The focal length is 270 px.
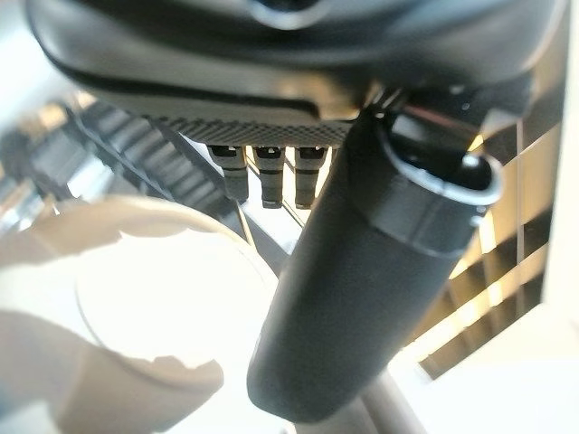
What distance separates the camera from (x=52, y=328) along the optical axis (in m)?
0.124

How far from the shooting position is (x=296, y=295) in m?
0.063

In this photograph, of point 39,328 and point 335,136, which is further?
point 39,328

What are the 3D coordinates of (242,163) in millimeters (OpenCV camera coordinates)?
(-29, -33, 136)

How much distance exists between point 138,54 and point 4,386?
0.139 meters

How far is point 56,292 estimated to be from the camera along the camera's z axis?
0.431 feet

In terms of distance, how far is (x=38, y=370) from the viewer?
11.3cm

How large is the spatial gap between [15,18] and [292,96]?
329mm

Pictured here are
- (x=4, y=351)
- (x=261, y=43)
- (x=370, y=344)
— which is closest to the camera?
(x=261, y=43)

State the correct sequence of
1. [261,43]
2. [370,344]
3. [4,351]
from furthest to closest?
[4,351], [370,344], [261,43]

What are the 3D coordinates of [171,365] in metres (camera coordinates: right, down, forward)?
(-0.062, 0.064, 0.131)

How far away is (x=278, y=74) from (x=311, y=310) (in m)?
0.047

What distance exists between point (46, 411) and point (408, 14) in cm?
16.8

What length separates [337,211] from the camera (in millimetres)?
51

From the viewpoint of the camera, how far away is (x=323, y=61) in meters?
0.044

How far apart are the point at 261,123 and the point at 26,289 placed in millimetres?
140

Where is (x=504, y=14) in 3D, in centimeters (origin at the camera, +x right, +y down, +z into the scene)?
(3.0, -3.2, 4.0)

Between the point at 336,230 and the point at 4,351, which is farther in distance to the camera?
the point at 4,351

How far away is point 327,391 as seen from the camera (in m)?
0.073

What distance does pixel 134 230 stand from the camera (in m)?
0.163

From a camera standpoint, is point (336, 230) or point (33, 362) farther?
point (33, 362)

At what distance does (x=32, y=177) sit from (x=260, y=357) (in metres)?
0.207

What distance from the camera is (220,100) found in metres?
0.053
